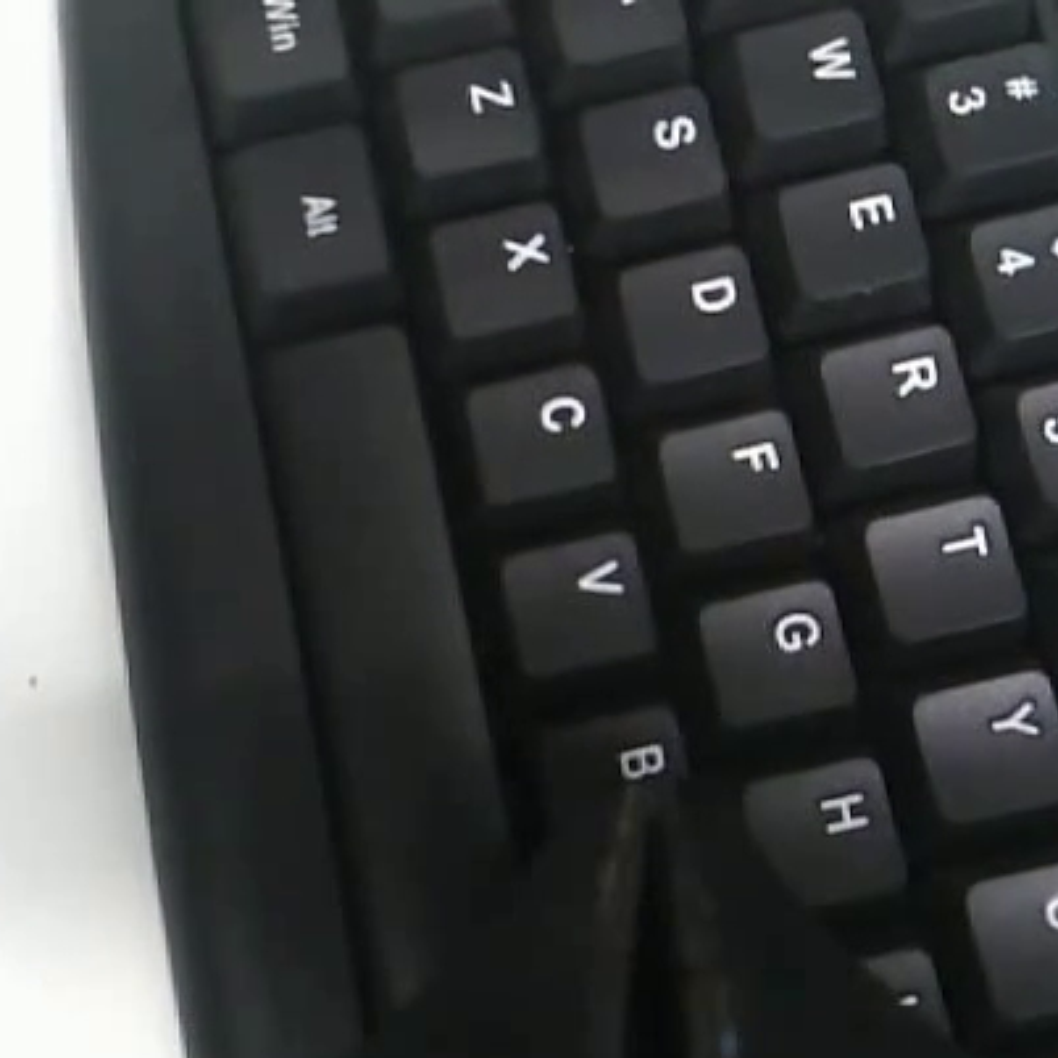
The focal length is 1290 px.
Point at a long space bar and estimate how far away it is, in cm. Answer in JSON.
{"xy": [388, 646], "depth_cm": 13.6}
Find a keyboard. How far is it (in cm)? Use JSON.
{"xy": [890, 419], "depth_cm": 13.8}
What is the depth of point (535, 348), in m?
0.142
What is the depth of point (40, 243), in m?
0.164
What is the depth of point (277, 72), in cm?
14.8
